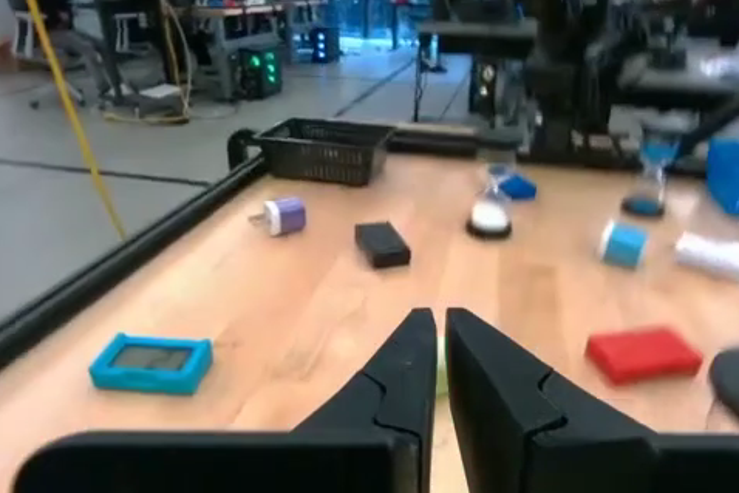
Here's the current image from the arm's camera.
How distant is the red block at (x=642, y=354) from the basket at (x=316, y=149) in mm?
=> 412 millimeters
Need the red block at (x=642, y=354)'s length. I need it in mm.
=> 64 millimeters
